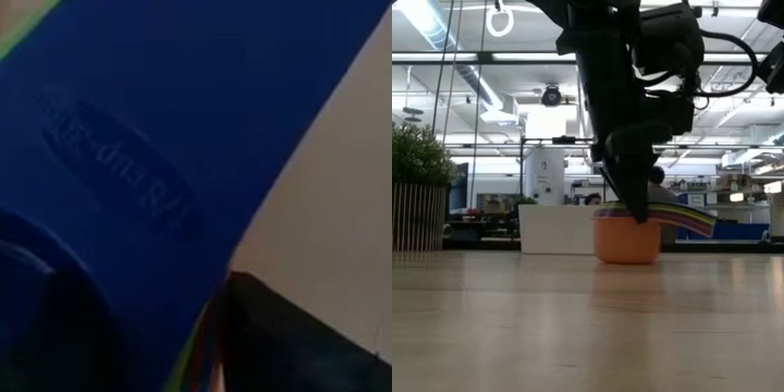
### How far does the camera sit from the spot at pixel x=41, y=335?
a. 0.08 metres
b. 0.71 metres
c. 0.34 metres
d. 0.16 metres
a

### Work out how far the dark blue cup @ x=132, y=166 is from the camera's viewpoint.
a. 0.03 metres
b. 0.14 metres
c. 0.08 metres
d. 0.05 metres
c

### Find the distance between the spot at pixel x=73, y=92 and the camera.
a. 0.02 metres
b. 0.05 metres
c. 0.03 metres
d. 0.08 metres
d

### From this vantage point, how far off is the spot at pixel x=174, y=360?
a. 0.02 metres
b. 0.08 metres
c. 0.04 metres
b

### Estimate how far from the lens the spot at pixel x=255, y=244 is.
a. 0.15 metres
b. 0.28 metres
a

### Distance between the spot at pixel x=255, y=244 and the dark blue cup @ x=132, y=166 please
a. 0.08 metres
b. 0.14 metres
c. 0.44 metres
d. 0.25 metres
a

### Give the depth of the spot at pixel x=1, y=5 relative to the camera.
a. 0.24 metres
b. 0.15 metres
b

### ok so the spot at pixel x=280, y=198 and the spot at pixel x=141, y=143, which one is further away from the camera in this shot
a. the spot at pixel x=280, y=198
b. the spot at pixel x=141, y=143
a

